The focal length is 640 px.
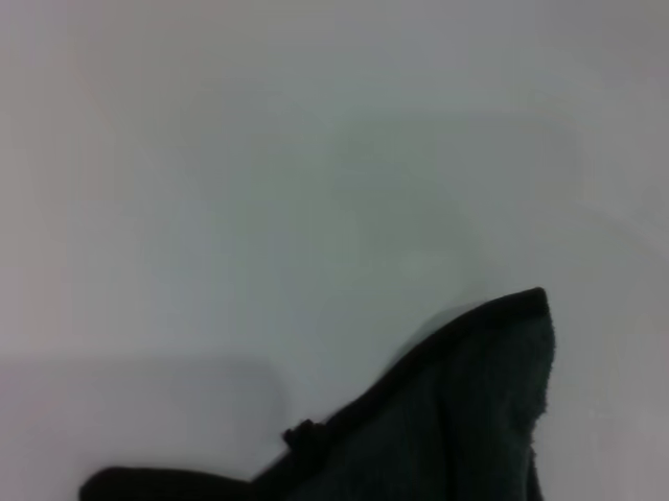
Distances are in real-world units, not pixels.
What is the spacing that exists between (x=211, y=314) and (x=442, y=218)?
0.309 feet

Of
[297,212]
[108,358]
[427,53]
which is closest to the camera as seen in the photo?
[108,358]

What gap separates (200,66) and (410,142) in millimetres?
86

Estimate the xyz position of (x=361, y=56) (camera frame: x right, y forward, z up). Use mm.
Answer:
(14, 263, 81)

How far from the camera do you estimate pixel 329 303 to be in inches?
8.50

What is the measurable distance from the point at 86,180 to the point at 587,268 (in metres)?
0.18

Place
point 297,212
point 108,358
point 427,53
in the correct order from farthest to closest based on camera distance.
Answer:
point 427,53 > point 297,212 > point 108,358

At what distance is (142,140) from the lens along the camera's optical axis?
22.3cm

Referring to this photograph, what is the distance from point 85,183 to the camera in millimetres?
211

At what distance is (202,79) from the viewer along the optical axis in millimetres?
240

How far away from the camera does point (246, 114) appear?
0.780 feet

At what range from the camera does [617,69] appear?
0.974 feet

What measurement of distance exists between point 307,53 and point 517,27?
104 mm

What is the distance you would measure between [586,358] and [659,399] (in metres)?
0.03

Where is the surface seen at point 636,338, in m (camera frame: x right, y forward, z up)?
(0.114, 0.237, -0.032)

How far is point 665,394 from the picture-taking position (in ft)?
0.76

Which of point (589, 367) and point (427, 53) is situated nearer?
point (589, 367)

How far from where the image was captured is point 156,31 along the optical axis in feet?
0.80

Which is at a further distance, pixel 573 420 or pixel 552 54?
pixel 552 54

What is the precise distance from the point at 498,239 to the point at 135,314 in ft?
0.44

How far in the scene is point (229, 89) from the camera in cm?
24.1

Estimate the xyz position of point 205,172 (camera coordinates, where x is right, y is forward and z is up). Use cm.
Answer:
(-4.3, 22.5, 2.8)
